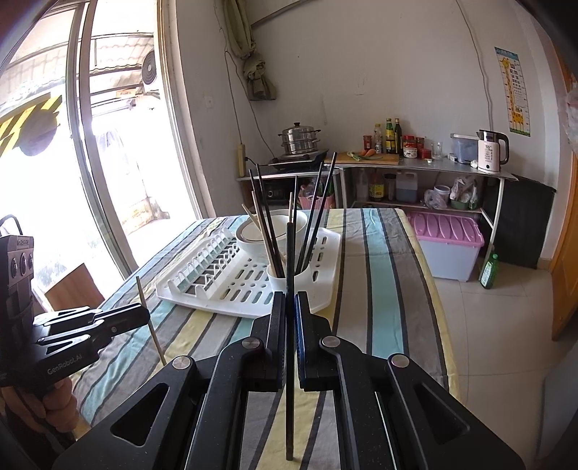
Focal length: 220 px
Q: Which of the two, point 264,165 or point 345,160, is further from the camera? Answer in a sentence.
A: Point 264,165 is further.
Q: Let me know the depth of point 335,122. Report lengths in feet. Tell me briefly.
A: 4.7 ft.
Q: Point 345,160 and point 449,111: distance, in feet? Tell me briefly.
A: About 2.9 ft apart.
